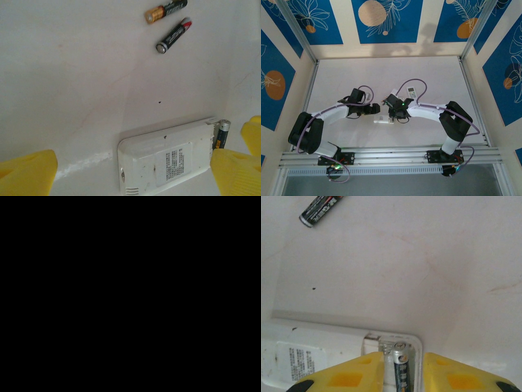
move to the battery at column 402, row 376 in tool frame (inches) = 0 to the left / 1 down / 0 forward
